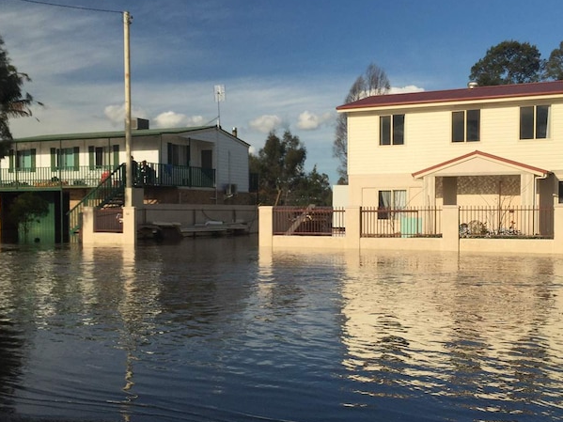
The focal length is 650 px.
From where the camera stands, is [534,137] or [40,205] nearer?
[534,137]

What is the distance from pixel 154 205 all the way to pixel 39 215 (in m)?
10.4

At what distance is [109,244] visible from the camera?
2905 centimetres

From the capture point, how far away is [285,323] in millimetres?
9763

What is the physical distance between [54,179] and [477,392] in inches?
1413

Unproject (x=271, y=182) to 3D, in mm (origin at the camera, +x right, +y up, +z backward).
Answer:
(-957, 2662, -61014)

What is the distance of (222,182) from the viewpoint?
43127 millimetres

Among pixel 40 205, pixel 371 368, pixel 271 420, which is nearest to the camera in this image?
pixel 271 420

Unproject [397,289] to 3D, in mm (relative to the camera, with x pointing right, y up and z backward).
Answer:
(2381, -1623, -13253)

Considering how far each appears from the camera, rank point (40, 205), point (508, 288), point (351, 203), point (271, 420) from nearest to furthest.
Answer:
point (271, 420)
point (508, 288)
point (351, 203)
point (40, 205)

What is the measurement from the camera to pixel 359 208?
24.7m

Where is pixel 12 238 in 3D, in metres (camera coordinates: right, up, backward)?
(-14.50, -1.46, -35.56)

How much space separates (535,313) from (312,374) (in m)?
5.11

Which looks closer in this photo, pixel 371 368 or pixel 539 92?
pixel 371 368

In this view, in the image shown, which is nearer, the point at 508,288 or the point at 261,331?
the point at 261,331

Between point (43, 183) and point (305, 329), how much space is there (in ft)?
108

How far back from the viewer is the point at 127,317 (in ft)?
34.3

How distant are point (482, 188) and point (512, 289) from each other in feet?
49.8

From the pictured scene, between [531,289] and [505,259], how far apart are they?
6.69 meters

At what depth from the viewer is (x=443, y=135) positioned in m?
28.3

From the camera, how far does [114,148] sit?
3955 cm

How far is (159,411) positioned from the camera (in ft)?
19.3

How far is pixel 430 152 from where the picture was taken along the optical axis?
93.8ft
